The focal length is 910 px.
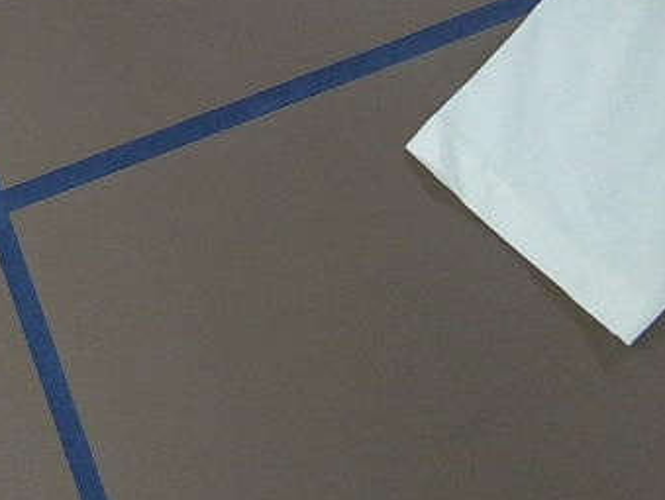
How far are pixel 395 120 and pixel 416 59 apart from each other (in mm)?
28

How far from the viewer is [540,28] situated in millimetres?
389

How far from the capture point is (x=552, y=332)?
0.388 metres

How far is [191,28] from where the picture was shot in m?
0.380

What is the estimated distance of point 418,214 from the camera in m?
0.386

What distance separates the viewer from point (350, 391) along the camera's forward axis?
0.378 meters

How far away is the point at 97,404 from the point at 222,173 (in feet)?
0.354

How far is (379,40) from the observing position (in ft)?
1.268

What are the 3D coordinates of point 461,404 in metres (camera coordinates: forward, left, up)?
(0.382, -0.051, -0.062)

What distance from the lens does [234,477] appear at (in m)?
0.372

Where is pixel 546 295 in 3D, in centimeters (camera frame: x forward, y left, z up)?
(38.9, -8.7, -1.8)

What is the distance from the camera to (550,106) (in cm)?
38.6

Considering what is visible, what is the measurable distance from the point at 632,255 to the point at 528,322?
0.049 metres

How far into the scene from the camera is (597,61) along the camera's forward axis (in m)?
0.389

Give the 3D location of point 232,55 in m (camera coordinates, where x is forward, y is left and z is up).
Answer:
(0.380, 0.042, 0.082)

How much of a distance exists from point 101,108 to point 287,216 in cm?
9.1

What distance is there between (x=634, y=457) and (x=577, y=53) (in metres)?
0.165

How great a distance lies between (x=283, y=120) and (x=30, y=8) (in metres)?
0.119
